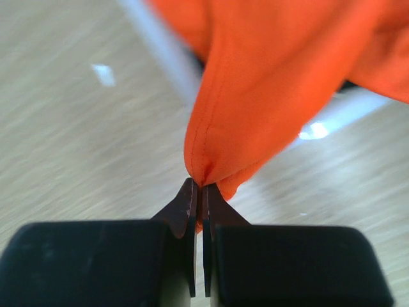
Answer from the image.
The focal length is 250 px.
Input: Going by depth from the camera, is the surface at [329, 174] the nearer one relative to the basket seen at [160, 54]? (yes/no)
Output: No.
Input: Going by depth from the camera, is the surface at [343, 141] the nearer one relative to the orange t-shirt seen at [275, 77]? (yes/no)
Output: No.
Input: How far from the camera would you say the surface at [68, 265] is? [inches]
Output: From the lens, the surface at [68, 265] is about 1.2 inches away.
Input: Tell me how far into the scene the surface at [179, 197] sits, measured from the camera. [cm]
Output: The z-distance from the camera to the surface at [179, 197] is 10.6 centimetres.
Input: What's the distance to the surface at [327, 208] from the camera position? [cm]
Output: Relative to the camera, the surface at [327, 208] sits at a depth of 29.9 centimetres.
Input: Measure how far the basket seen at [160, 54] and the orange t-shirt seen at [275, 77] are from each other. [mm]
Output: The Euclidean distance from the basket seen at [160, 54] to the orange t-shirt seen at [275, 77] measures 84 millimetres.
